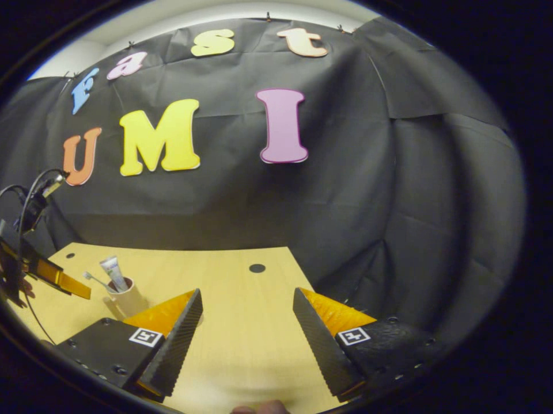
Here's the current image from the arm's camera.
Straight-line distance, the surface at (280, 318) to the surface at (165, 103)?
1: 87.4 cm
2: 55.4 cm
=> 1
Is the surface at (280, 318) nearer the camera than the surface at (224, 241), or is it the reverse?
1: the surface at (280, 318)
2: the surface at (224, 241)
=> 1
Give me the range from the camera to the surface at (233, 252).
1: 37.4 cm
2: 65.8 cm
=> 2
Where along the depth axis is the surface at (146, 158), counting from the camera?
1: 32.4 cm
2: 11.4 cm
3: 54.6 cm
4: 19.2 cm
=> 3
